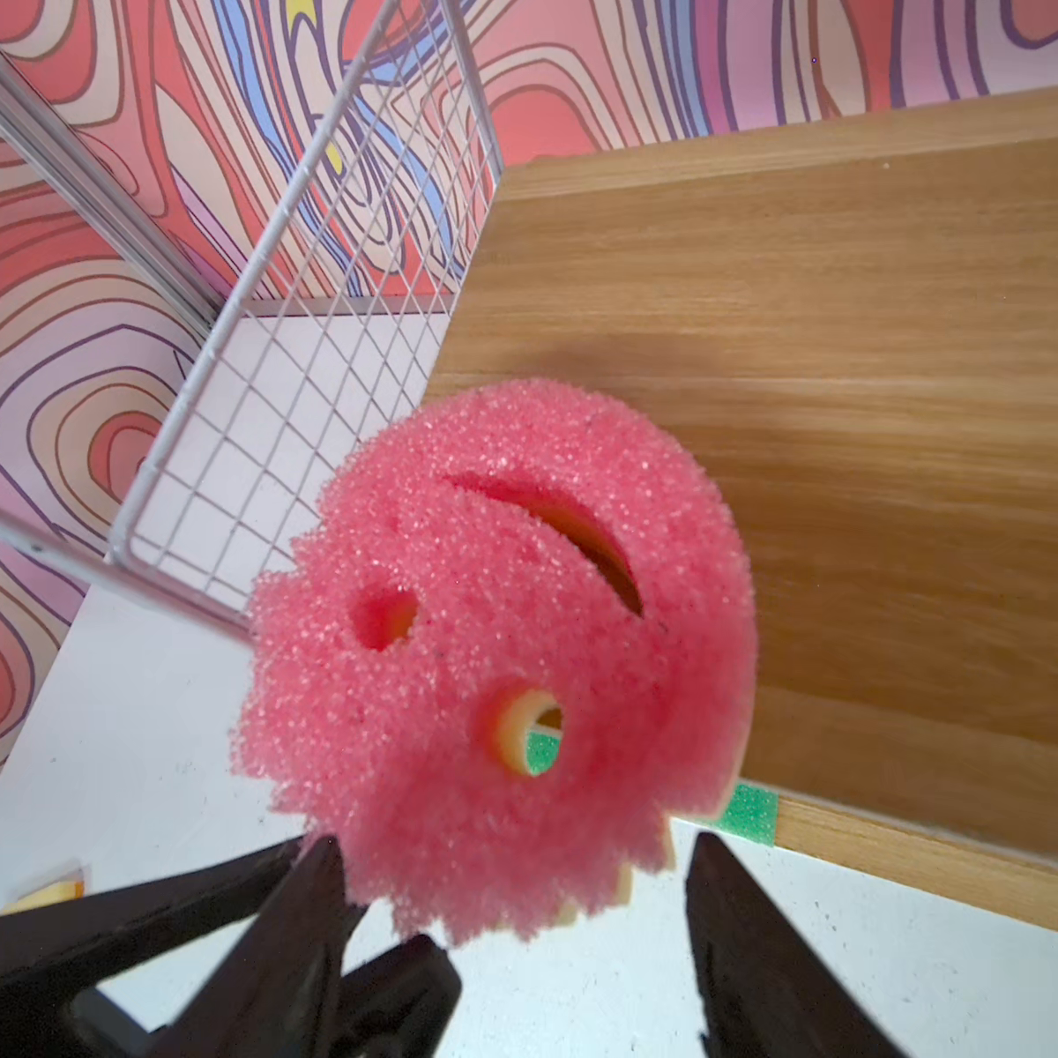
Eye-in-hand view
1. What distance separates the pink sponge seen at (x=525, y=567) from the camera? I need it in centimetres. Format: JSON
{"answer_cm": 11.5}
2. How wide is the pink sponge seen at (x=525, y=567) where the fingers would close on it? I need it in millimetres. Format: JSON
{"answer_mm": 94}
